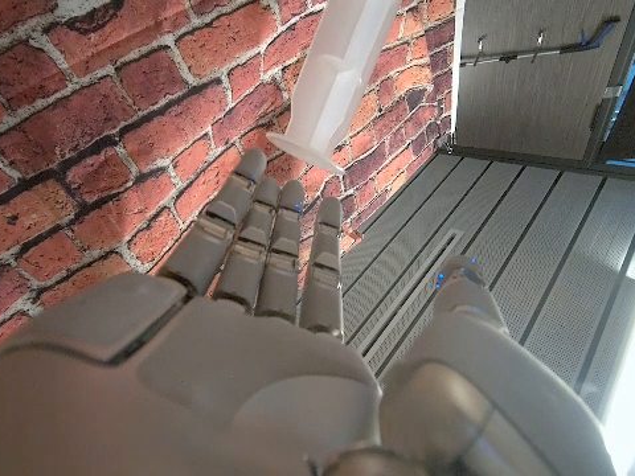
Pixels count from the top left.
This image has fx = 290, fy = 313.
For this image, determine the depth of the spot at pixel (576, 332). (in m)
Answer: 1.236
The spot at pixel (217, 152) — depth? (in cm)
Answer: 59.3
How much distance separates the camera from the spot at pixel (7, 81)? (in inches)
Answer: 14.8
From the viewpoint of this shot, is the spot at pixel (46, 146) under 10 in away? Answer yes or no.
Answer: No.
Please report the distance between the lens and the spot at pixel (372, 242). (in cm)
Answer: 192.3
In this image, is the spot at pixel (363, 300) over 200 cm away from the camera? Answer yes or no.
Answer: No.
